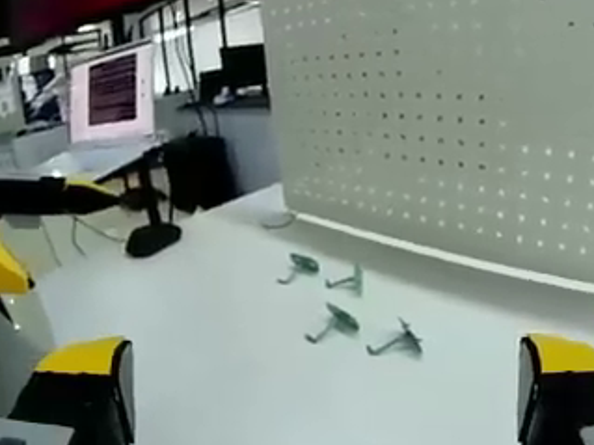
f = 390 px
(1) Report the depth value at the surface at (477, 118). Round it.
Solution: 15 inches
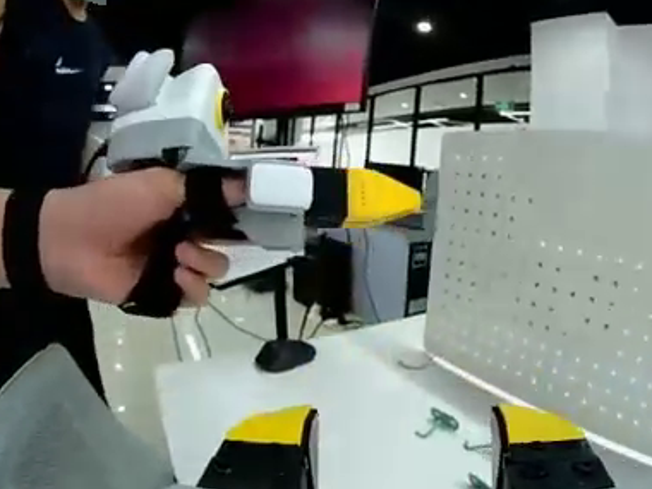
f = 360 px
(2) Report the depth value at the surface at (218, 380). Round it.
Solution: 20 inches
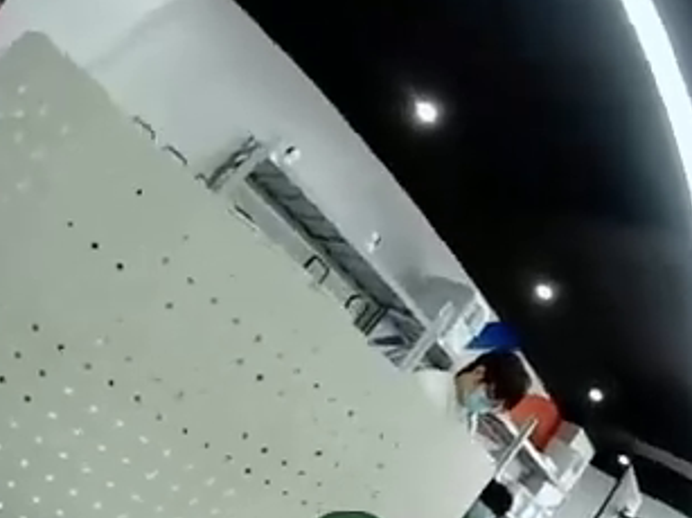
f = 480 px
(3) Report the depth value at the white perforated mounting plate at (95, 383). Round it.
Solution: 13 inches
